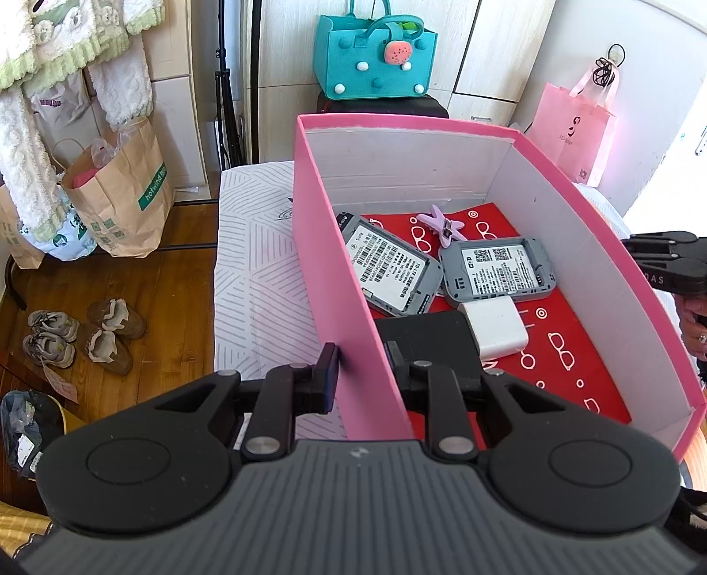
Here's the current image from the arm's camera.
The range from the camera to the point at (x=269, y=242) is 272 mm.
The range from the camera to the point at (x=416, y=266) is 260 mm.
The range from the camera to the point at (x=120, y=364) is 745 mm.
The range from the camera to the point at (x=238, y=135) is 1102 mm.
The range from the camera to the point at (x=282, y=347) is 215 mm.
